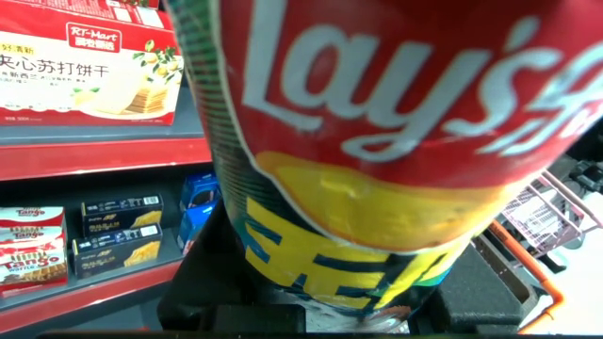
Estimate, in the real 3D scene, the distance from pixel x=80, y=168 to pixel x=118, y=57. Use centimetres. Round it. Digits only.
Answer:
15
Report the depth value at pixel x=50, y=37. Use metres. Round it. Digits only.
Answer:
0.31
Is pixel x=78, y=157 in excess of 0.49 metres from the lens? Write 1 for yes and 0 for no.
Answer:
0
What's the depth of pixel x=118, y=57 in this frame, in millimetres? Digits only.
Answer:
357
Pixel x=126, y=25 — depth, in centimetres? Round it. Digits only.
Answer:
34
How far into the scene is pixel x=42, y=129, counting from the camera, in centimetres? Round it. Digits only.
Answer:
37
